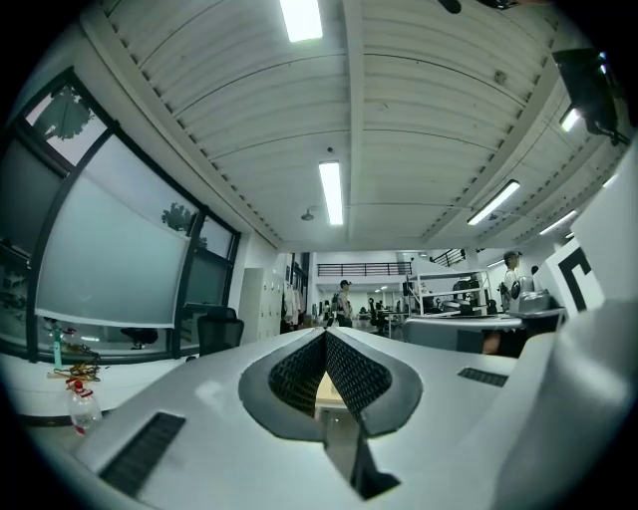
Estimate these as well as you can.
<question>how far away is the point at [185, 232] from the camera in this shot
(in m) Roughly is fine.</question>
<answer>About 1.6 m from the camera.</answer>
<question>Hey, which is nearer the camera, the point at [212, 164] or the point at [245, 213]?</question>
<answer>The point at [212, 164] is in front.</answer>
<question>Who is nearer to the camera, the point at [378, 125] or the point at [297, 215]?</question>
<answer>Closer: the point at [378, 125]</answer>
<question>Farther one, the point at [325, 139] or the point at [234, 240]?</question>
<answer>the point at [234, 240]</answer>
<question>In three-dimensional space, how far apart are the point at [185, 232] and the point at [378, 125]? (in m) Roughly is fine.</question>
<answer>Just about 2.6 m.</answer>
